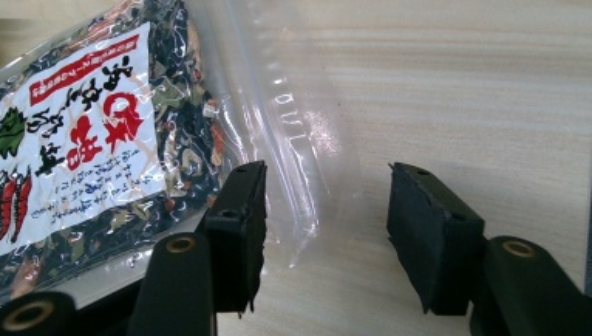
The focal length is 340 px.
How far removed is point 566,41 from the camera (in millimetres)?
115

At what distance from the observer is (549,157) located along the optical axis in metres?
0.11

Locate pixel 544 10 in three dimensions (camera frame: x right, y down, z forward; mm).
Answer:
(90, -57, 120)

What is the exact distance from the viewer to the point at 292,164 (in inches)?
5.45

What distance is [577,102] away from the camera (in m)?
0.11

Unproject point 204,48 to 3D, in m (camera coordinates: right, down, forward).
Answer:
(-0.047, -0.062, 0.173)

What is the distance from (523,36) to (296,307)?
0.13 metres

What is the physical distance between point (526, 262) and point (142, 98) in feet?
0.53

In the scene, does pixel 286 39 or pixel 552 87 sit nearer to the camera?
pixel 552 87

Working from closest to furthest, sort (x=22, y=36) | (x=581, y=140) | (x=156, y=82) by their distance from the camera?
1. (x=581, y=140)
2. (x=156, y=82)
3. (x=22, y=36)

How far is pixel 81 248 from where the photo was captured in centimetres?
15.2

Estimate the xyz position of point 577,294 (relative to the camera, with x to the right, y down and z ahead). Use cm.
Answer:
(4.6, 2.1, 5.6)

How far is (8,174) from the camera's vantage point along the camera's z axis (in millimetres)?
182

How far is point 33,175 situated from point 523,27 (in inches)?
9.20

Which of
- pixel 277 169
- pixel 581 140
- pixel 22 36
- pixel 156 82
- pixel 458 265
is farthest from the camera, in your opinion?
pixel 22 36

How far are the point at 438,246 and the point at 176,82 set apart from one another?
136 mm

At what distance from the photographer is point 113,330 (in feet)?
0.20

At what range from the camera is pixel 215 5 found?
0.18 metres

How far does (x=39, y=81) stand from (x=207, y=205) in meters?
0.14

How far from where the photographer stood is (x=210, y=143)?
0.15 meters

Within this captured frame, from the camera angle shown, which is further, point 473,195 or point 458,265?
point 473,195

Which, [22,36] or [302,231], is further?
[22,36]

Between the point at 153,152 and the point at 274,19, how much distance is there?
8.5 centimetres
